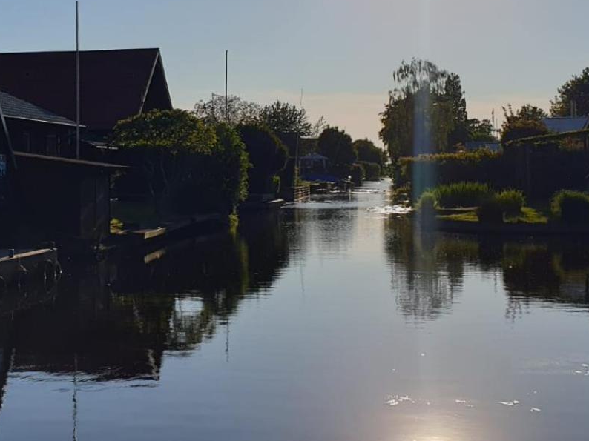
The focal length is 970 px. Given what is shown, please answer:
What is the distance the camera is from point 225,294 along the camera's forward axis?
27.8 metres

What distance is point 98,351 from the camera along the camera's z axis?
19.4m

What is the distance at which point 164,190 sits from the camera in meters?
54.9

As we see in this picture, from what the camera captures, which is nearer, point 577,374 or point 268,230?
point 577,374

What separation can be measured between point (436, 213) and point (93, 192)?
2441cm

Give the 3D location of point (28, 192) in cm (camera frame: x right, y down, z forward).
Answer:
(-1027, -107, 3674)

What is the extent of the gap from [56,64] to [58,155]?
1678 cm

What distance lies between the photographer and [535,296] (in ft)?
88.1

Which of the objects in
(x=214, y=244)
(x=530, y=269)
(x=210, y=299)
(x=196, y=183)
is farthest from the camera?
(x=196, y=183)

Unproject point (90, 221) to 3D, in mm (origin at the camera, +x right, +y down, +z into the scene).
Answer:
(-7986, 44, 37597)

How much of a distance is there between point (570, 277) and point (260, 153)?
4701cm

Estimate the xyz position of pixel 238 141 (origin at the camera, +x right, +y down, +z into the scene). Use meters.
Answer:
(-3.47, -4.91, 59.83)

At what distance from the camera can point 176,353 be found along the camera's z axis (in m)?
19.2

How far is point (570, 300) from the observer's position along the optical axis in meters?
26.1

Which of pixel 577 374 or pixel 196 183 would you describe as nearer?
pixel 577 374

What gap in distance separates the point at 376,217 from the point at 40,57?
25225 millimetres

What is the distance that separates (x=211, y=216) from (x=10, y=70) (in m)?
19.0

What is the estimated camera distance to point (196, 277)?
31.6 m

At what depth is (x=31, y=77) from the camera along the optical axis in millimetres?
63219

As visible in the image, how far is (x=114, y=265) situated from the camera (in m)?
35.0

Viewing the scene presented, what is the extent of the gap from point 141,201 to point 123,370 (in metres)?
42.4

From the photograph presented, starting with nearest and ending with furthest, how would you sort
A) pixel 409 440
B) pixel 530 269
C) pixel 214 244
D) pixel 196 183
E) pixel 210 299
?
pixel 409 440 → pixel 210 299 → pixel 530 269 → pixel 214 244 → pixel 196 183

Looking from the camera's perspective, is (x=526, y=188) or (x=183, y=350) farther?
(x=526, y=188)
